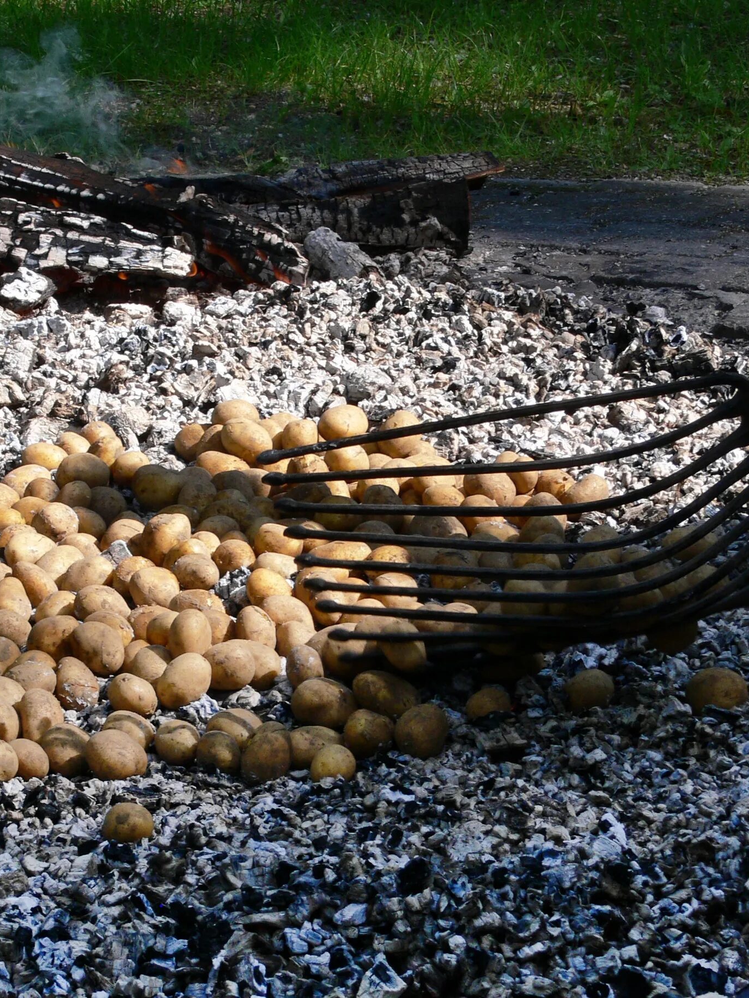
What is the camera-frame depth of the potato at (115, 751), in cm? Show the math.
Opposite edges: (84, 754), (147, 754)
Actual size across the view ≈ 11.1 cm
Apparent size = 147 − 84 = 63 px
Focal length ≈ 1280 px
Distance = focal length × actual size / apparent size = 1280 × 11.1 / 63 = 225.5 cm
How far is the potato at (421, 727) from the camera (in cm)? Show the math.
Opposite edges: (421, 704), (421, 758)
Actual size across the view ≈ 9.8 cm
Apparent size = 758 − 704 = 54 px
Distance = focal length × actual size / apparent size = 1280 × 9.8 / 54 = 232.3 cm
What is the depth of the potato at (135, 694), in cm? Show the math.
Opposite edges: (107, 694), (156, 694)
Actual size across the view ≈ 9.4 cm
Apparent size = 156 − 107 = 49 px
Distance = focal length × actual size / apparent size = 1280 × 9.4 / 49 = 245.6 cm
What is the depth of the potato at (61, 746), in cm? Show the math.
Opposite edges: (66, 723), (66, 776)
Actual size across the view ≈ 9.6 cm
Apparent size = 776 − 723 = 53 px
Distance = focal length × actual size / apparent size = 1280 × 9.6 / 53 = 231.8 cm
